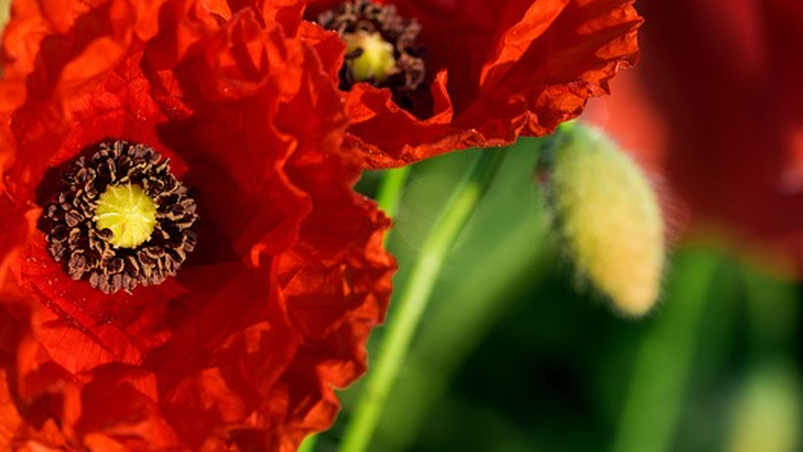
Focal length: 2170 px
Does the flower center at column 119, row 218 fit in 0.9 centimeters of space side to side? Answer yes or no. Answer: No
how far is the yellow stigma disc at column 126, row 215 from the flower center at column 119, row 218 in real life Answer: 0.1 centimeters
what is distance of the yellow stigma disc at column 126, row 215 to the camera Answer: 29.5 centimeters
